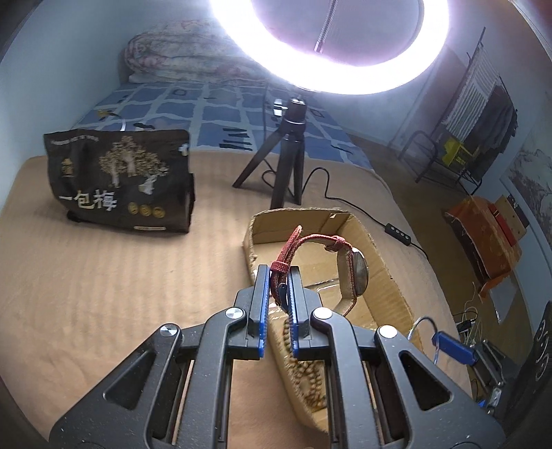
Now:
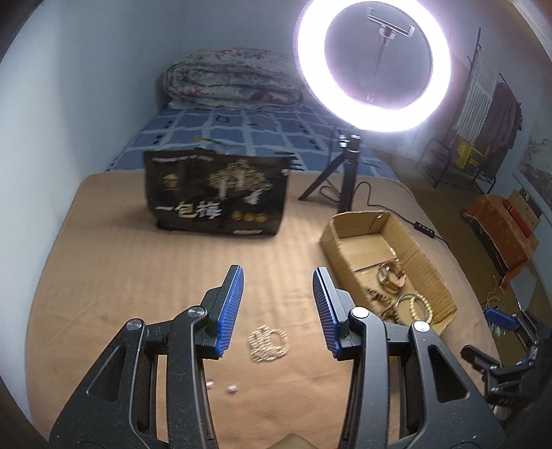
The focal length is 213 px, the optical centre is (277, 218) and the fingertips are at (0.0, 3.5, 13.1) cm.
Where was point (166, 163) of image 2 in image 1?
[62, 146]
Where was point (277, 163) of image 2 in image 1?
[171, 139]
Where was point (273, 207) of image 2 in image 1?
[172, 198]
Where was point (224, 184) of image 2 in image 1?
[114, 169]
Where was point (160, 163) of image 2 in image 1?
[57, 146]
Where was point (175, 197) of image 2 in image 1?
[72, 185]
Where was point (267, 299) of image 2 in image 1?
[156, 321]
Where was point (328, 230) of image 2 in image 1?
[248, 232]
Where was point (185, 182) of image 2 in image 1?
[79, 167]
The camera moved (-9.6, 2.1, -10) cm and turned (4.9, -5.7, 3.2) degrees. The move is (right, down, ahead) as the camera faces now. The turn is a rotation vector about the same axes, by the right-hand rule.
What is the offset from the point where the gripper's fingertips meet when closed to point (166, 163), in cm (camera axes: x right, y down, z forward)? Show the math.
Same point in image 1: (62, 146)
Lens distortion: too large to triangulate
Estimated depth ≈ 28.6 cm
Right of the camera ≈ -16.8 cm
Down from the camera ≈ -8.3 cm
From the fingertips = (right, down, depth) - fingertips = (-16.8, -8.3, 28.6) - (0.0, 3.5, 13.1) = (-16.8, -11.8, 15.5) cm
If I closed now, would that point be between the fingertips? no
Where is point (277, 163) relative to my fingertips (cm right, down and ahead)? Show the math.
Same point in image 1: (171, 139)
Lens distortion: too large to triangulate
Estimated depth ≈ 31.1 cm
Right of the camera = (x - centre x) · depth / focal length = (277 - 277) · 31.1 / 213 = 0.0 cm
Down from the camera = (y - centre y) · depth / focal length = (163 - 218) · 31.1 / 213 = -8.0 cm
From the fingertips = (right, down, depth) - fingertips = (0.0, -8.0, 31.1) - (0.0, 3.5, 13.1) = (0.0, -11.5, 18.0) cm
If I closed now, would that point be between the fingertips? no
